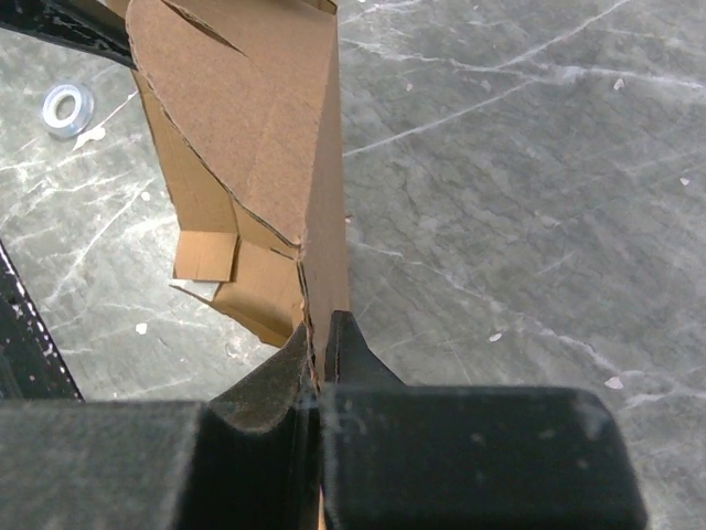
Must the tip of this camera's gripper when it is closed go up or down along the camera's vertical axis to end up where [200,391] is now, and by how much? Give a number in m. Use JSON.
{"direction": "down", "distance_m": 0.075}

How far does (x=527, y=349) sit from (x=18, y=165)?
45.3 cm

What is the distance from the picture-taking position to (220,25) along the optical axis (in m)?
0.128

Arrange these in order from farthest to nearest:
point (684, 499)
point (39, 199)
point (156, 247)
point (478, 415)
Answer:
1. point (39, 199)
2. point (156, 247)
3. point (684, 499)
4. point (478, 415)

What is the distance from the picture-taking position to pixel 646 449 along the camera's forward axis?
284 millimetres

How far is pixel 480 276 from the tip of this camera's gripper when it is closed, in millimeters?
194

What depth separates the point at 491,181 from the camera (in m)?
0.327

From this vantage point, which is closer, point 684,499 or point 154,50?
point 154,50

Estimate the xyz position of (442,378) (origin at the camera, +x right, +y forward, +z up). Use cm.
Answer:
(5.9, 31.6, -7.4)

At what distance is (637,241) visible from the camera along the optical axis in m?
0.301

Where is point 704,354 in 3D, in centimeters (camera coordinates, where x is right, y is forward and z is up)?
(21.0, 28.4, -5.4)

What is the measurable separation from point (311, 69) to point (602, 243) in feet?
0.803

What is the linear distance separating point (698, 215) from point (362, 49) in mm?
256

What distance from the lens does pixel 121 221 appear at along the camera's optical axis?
1.279 feet

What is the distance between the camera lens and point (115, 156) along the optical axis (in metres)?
0.401

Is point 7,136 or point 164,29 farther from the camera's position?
point 7,136

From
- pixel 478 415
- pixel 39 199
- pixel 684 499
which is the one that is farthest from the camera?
pixel 39 199

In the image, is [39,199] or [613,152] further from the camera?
[39,199]

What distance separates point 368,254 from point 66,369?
0.264 meters

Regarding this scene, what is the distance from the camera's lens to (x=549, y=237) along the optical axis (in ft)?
1.028

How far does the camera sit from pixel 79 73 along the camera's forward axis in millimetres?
423

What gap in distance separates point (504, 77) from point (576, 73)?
0.154ft

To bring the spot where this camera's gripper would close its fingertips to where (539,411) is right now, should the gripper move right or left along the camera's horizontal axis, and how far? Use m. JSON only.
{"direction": "right", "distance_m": 0.019}

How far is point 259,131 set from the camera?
11.4 centimetres

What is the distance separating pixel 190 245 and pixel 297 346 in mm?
256

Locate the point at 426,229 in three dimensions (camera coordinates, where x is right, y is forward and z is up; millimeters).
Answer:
(51, 332, 25)

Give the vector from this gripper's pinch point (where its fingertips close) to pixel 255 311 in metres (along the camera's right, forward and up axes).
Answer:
(-0.063, 0.192, -0.015)
